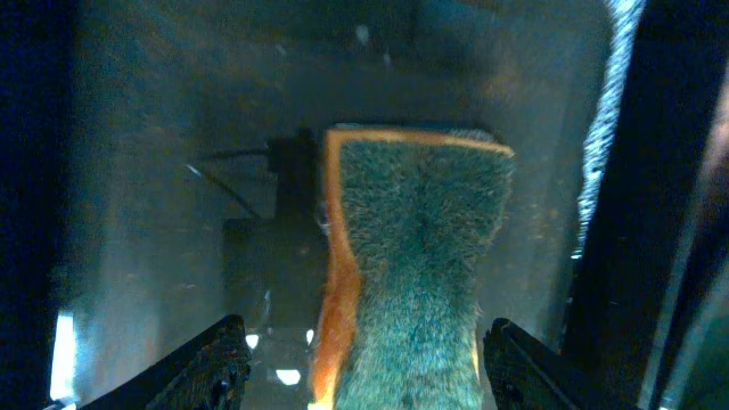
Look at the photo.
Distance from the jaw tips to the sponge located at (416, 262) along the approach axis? 0.7 inches more.
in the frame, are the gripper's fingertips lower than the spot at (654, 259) Yes.
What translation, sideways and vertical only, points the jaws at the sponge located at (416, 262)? Move 0.6 inches to the right and 0.4 inches up.
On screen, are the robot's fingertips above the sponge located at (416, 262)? No.
